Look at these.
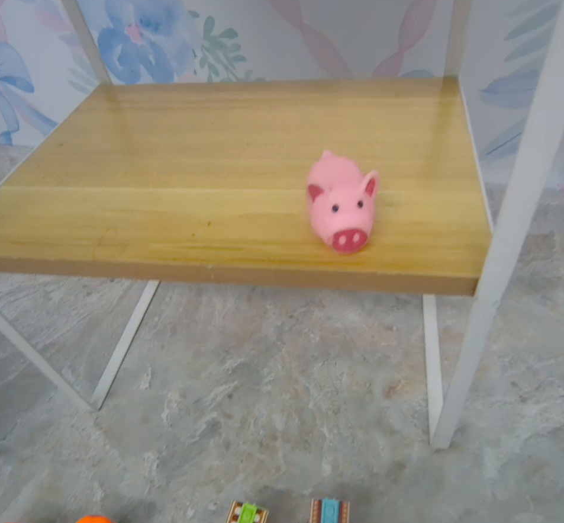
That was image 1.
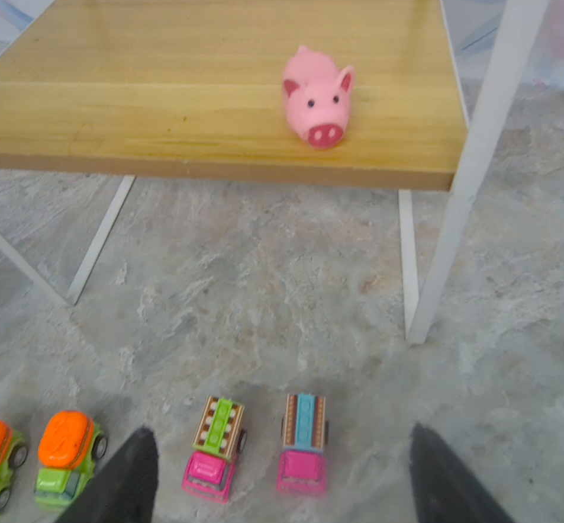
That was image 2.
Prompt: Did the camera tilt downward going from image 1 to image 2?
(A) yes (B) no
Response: A

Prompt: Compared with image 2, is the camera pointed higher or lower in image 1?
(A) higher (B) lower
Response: A

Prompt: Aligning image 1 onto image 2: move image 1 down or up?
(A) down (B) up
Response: B

